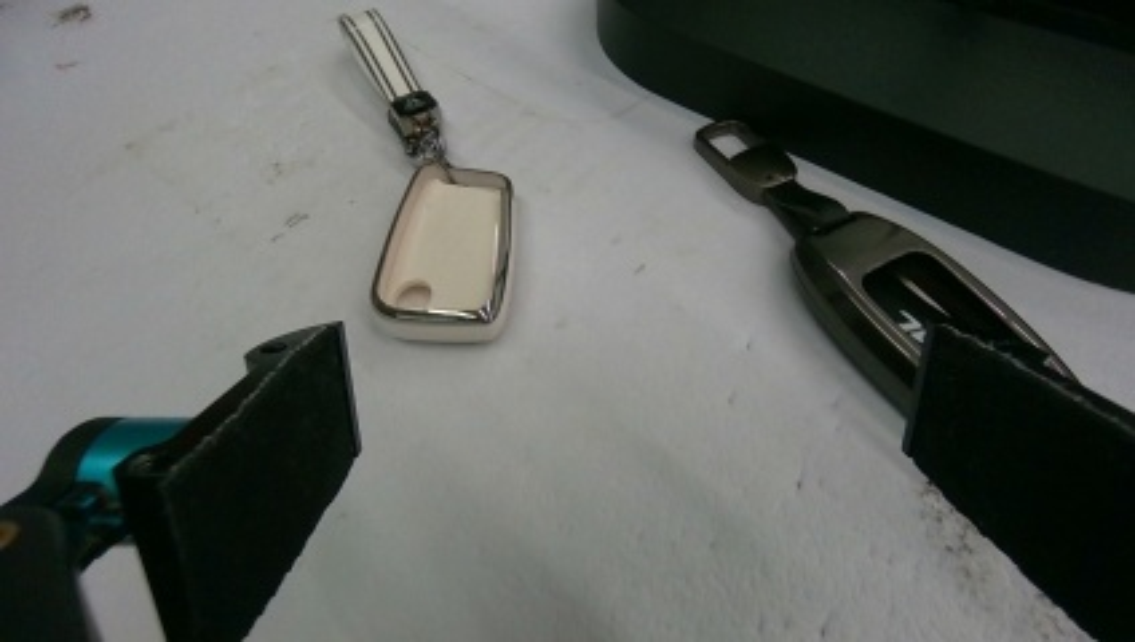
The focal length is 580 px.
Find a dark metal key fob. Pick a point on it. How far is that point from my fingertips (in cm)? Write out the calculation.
Where the fingertips would meet: pixel (613, 354), depth ≈ 11.2 cm
Dark metal key fob: pixel (884, 287), depth ≈ 16.2 cm
Ahead = object depth - fingertip depth = 16.2 - 11.2 = 5.0 cm
Right of the fingertips ≈ 8.0 cm
Down from the fingertips ≈ -1.6 cm
Total distance = √(ahead² + right² + down²) = √(5.0² + 8.0² + (-1.6)²) = 9.6 cm
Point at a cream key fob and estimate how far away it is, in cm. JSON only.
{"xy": [440, 290], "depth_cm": 17.7}
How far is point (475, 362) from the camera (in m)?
0.173
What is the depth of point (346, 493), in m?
0.149
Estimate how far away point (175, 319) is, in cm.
18.5
